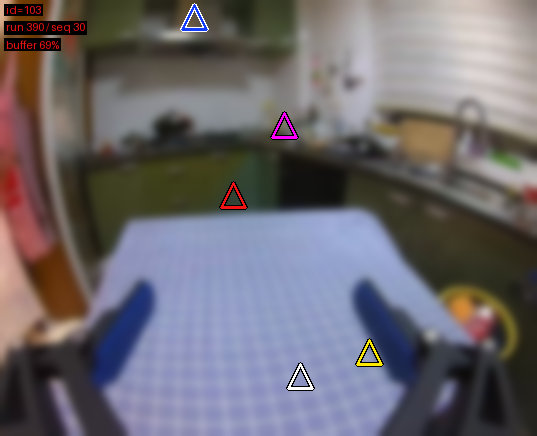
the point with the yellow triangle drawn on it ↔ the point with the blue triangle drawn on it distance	213.4 cm
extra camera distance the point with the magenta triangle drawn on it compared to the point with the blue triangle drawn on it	80.8 cm
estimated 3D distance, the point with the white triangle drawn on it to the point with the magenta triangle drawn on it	217.3 cm
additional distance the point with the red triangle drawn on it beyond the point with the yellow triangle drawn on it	154.8 cm
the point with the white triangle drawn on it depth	24.6 cm
